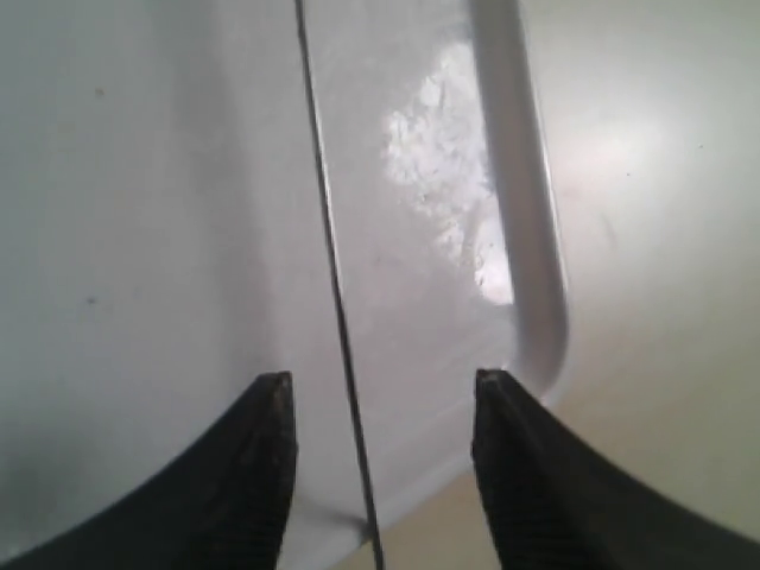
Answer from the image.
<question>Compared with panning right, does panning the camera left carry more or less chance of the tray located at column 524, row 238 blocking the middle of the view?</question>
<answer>less</answer>
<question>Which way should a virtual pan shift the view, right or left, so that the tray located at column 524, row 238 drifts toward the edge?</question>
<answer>left</answer>
